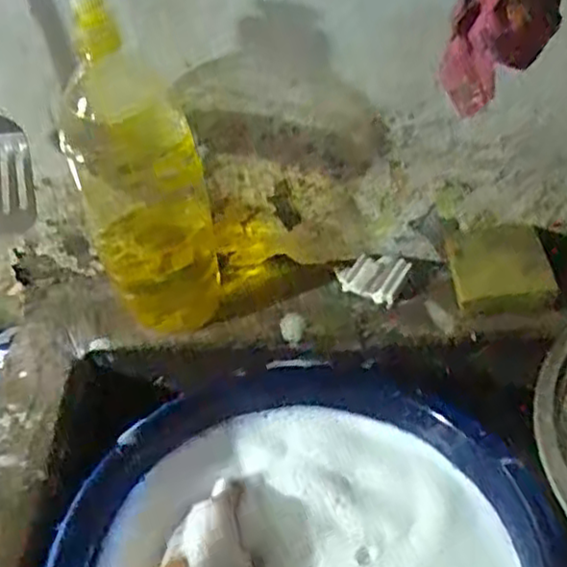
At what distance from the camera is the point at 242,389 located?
0.63 meters

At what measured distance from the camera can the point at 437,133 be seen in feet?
1.95

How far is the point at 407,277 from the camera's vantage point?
2.198 ft

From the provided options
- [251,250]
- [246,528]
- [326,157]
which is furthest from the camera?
[251,250]

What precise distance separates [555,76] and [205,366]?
377mm

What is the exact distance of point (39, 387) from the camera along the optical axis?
0.61 metres

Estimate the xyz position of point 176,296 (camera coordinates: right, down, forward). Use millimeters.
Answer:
(-92, 11, 610)

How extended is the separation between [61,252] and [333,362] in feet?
0.91

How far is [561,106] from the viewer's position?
1.910 feet

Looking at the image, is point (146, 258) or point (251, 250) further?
point (251, 250)

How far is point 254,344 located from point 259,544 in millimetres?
173

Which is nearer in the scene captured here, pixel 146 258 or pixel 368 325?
pixel 146 258

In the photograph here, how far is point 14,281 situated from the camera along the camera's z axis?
0.70 metres

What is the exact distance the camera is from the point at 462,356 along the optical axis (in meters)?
0.62

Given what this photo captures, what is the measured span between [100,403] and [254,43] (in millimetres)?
324

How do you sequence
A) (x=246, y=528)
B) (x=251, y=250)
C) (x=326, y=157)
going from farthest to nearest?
(x=251, y=250) → (x=326, y=157) → (x=246, y=528)

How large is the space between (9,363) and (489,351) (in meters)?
0.43

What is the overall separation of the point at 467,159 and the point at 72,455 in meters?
0.41

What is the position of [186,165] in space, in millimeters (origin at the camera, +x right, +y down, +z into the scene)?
(-75, -91, 544)

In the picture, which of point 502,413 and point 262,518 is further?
point 502,413

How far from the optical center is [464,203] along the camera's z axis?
0.64 metres

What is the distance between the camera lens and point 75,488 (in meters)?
0.56

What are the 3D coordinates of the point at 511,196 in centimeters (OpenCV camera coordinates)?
(20.4, -7.8, 64.0)
